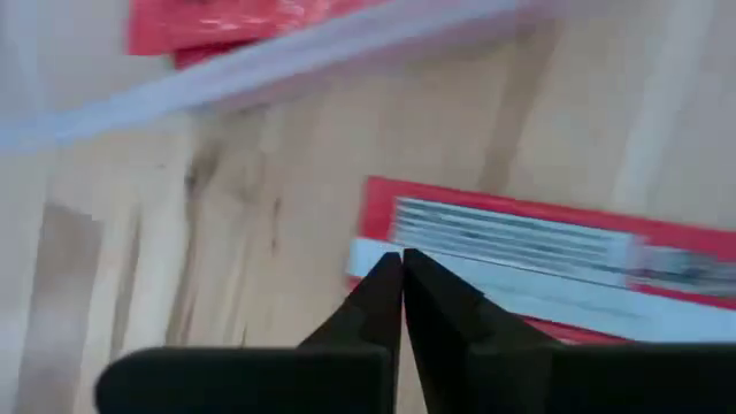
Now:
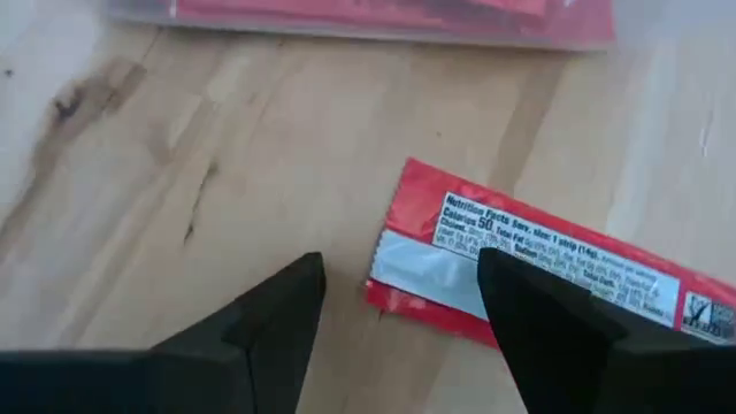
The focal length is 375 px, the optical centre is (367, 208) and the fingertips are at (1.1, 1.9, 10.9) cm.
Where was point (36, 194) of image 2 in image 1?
[193, 236]
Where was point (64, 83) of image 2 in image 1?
[186, 163]
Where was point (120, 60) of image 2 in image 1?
[207, 139]
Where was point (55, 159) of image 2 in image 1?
[195, 212]
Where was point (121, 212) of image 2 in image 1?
[235, 240]
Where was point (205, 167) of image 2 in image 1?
[272, 202]
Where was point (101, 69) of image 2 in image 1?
[199, 148]
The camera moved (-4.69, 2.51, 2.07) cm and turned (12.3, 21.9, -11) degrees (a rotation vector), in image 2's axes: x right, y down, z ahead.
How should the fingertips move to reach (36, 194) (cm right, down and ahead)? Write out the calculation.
In image 1: (193, 236)
Lens distortion: small
Without the rotation = (193, 236) rotated by (-12.3, -21.9, 11) degrees = (-57, 279)
Disparity in x = -57 - 36 = -93 px
Pixels from centre = -57 - 367 = -424 px
Depth = (focal length * move right - pixels from centre * move ahead) / disparity = (375 * (-4.69) - (-424) * 2.07) / (-93) = (-1758.75 - (-877.68)) / (-93) = -881.07 / (-93) = 9.5 cm
Right of the camera = (x - centre x) * depth / focal length = (36 - 367) * 9.5 / 375 = -8.4 cm
Down from the camera = (y - centre y) * depth / focal length = (194 - 208) * 9.5 / 375 = -0.4 cm
From the fingertips = (right, down, depth) - fingertips = (-8.4, -0.4, 9.5) - (1.1, 1.9, 10.9) = (-9.5, -2.3, -1.4) cm
Would closing now pinch that exact spot? no
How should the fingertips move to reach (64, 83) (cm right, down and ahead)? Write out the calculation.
In image 1: (186, 163)
Lens distortion: small
Without the rotation = (186, 163) rotated by (-12.3, -21.9, 11) degrees = (-29, 182)
Disparity in y = 182 - 83 = 99 px
Pixels from centre = 182 - 208 = -26 px
Depth = (focal length * move down - pixels from centre * move ahead) / disparity = (375 * 2.51 - (-26) * 2.07) / 99 = (941.25 - (-53.82)) / 99 = 995.07 / 99 = 10.1 cm
Right of the camera = (x - centre x) * depth / focal length = (64 - 367) * 10.1 / 375 = -8.2 cm
Down from the camera = (y - centre y) * depth / focal length = (83 - 208) * 10.1 / 375 = -3.4 cm
From the fingertips = (right, down, depth) - fingertips = (-8.2, -3.4, 10.1) - (1.1, 1.9, 10.9) = (-9.3, -5.3, -0.8) cm
Would closing now pinch that exact spot? no
